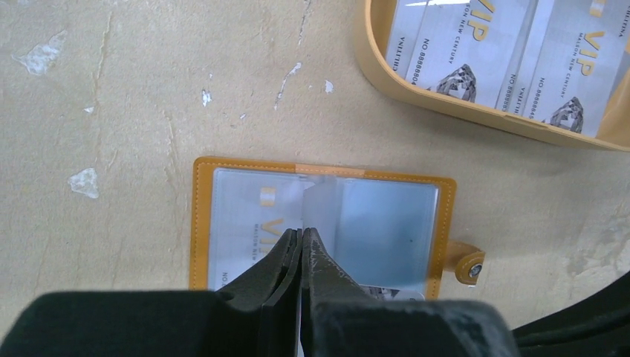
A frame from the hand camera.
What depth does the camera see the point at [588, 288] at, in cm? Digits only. 23.2
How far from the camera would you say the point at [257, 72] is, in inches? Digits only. 7.2
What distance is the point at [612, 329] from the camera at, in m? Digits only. 0.103
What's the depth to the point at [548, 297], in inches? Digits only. 9.0
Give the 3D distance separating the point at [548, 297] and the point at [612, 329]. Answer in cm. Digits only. 14.9
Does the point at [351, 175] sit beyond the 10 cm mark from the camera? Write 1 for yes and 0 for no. 1
